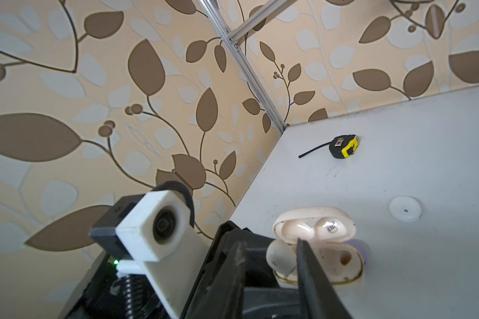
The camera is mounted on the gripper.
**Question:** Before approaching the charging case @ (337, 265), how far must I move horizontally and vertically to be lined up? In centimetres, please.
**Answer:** Right: 4.0 cm, down: 2.2 cm.

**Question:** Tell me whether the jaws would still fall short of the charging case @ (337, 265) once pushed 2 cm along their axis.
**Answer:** Nope.

